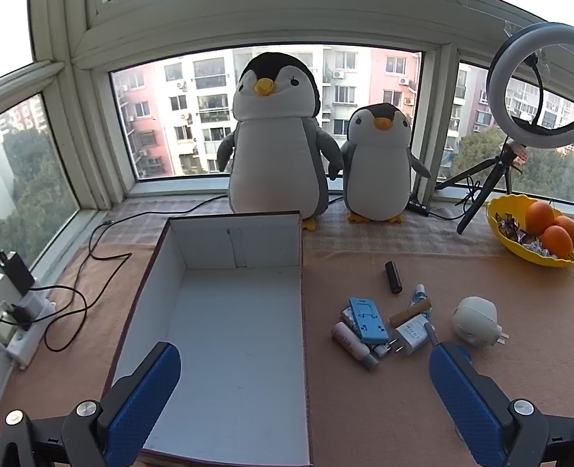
Of the blue phone stand at <367, 321> and the black cylinder at <393, 277>, the camera is farther from the black cylinder.
The white plug adapter at <475, 324> has a depth from the camera of 0.308 metres.
Relative to the camera, the open box at <233, 333> sits at a depth of 0.371 metres.
The distance from the camera to the white charger at <411, 336> comes out to 0.328 metres.
The actual distance between the open box at <233, 333> and the white plug adapter at <475, 324> is close to 0.312 metres.
The z-distance from the camera to point <480, 261> is 0.452 metres.
Ranking point <465, 449> and point <406, 250> by depth, the farther comes out as point <406, 250>.
